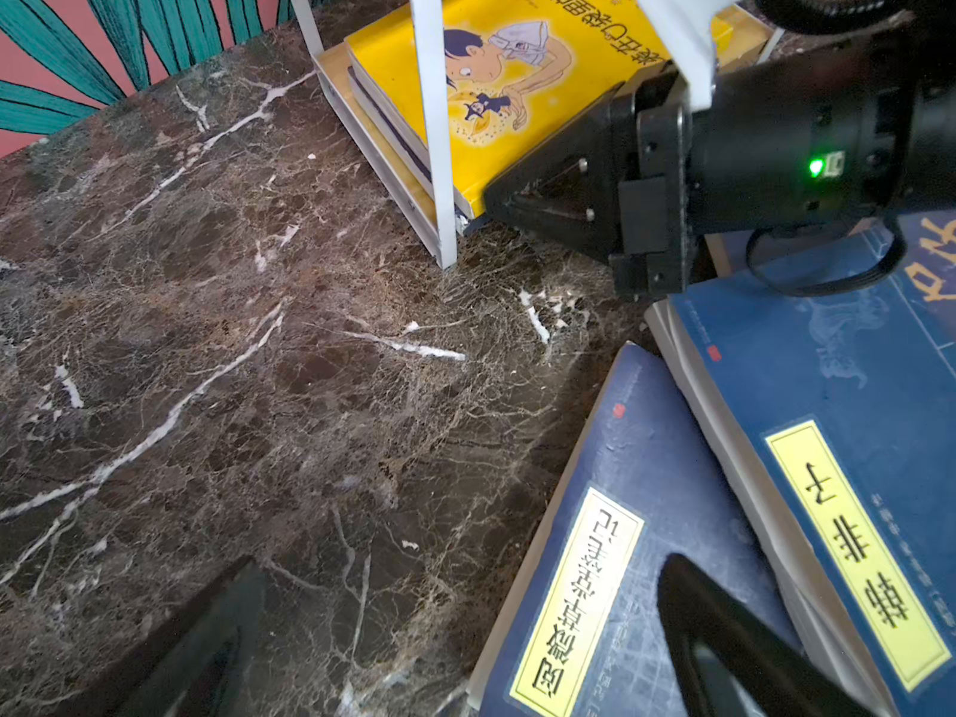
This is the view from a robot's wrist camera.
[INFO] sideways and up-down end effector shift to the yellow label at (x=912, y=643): right: 181 mm, down: 81 mm
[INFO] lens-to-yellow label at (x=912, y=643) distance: 159 mm
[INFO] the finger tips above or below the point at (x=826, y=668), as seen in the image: above
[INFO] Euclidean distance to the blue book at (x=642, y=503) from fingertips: 145 mm
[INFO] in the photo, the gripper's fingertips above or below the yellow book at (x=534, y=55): below
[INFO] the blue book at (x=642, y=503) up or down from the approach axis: down
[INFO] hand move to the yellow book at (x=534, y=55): right: 55 mm, up: 128 mm, forward: 249 mm
